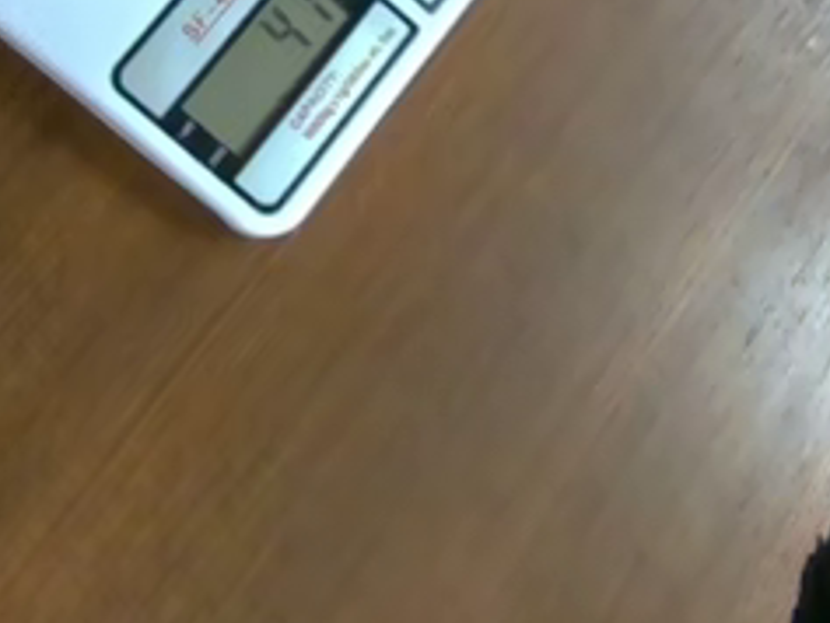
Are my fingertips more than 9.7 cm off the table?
Yes.
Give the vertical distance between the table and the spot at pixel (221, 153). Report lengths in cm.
1.9
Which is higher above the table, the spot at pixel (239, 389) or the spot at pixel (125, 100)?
spot at pixel (125, 100)
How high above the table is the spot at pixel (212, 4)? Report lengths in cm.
2.2
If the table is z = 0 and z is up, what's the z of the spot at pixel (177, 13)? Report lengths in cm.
2.3
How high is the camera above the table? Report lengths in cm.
30.6
